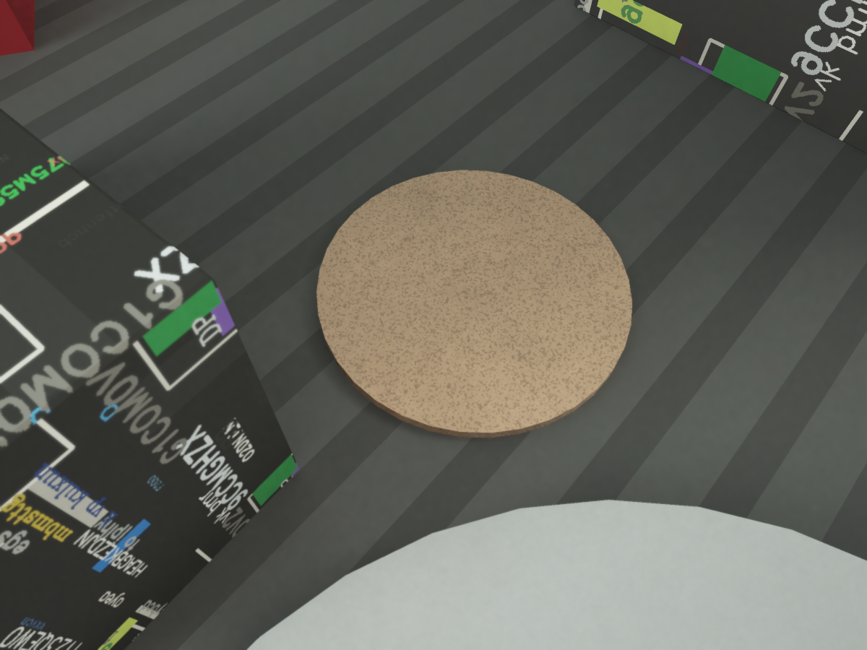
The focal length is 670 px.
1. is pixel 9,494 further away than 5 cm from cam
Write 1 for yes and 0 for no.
1
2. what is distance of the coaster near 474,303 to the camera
21.8 cm
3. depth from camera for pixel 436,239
23.1 cm
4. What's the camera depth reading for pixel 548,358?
20.8 cm
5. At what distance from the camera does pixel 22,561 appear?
11.3 cm
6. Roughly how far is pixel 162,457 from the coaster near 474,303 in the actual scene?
11.5 cm
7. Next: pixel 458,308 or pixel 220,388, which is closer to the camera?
pixel 220,388
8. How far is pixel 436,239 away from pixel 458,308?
2.9 cm
